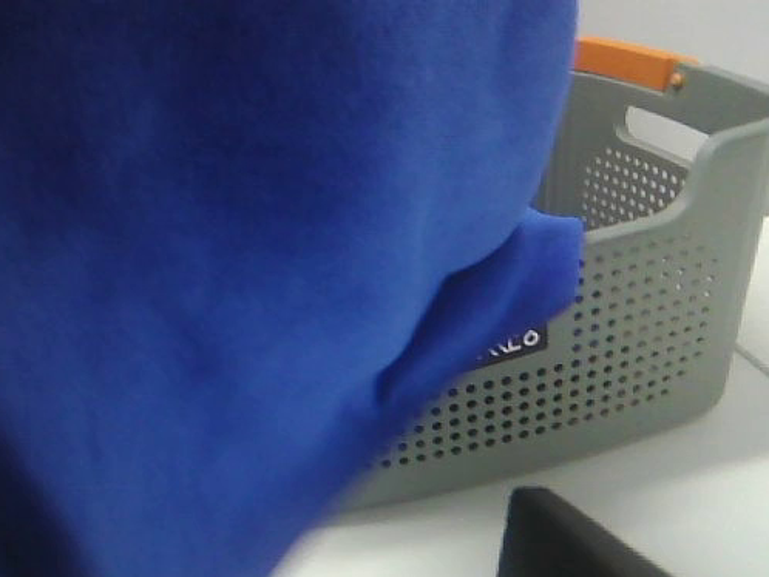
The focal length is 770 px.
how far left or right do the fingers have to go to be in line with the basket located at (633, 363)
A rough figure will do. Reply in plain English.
For the basket: 198 millimetres right.
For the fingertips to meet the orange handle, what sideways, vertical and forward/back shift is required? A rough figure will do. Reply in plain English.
I'd say 222 millimetres right, 60 millimetres up and 369 millimetres forward.
